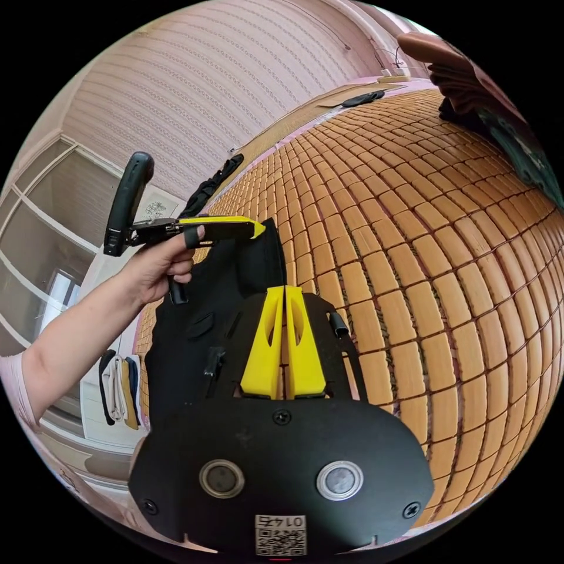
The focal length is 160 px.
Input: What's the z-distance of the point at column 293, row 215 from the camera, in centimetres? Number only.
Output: 26.2
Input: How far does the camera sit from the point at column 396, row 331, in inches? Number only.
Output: 4.4
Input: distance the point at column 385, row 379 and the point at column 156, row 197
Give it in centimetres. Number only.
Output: 233.0
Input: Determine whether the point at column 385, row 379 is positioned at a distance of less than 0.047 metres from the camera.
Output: No
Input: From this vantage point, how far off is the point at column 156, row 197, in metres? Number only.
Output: 1.412
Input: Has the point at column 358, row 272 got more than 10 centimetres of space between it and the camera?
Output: Yes
